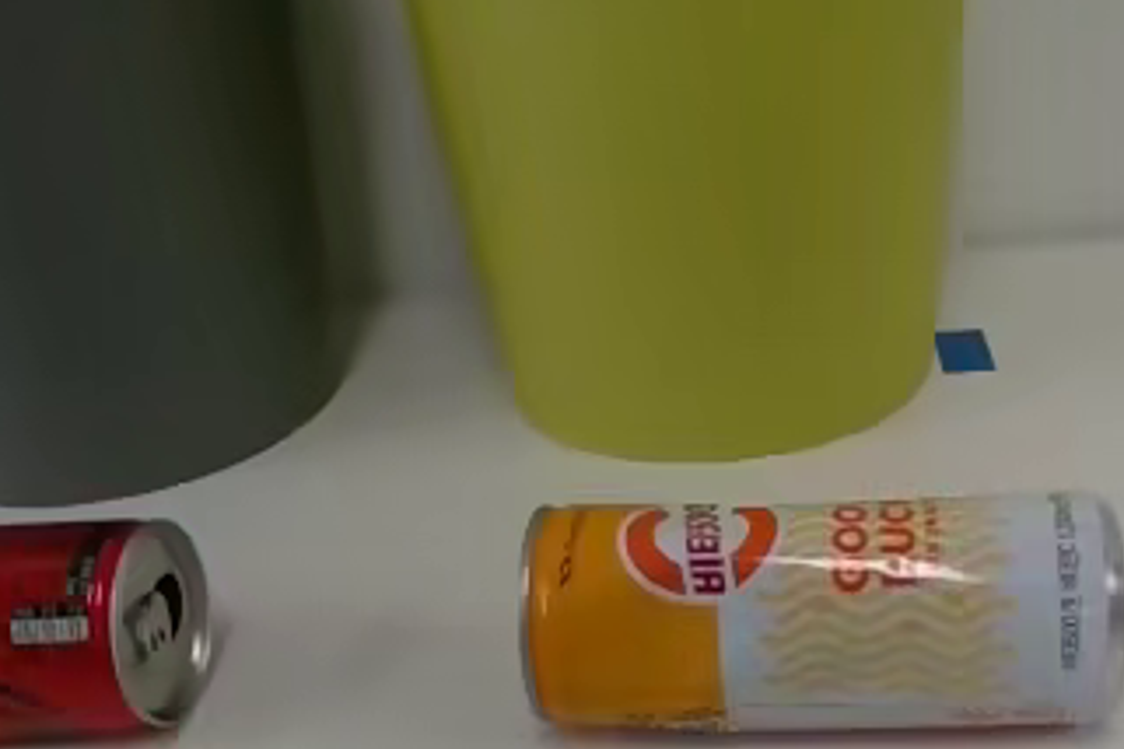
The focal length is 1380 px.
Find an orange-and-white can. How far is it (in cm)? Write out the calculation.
Pixel: (824, 607)
Edge pixels: (821, 505), (827, 732)
Size in the image = √((827 - 821)² + (732 - 505)²) = 227 px
Physical size ≈ 5.2 cm
Distance from the camera = focal length × physical size / size in the image = 1380 × 5.2 / 227 = 31.6 cm
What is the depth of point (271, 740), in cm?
34.4
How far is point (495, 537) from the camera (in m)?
0.420
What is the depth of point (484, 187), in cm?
43.3
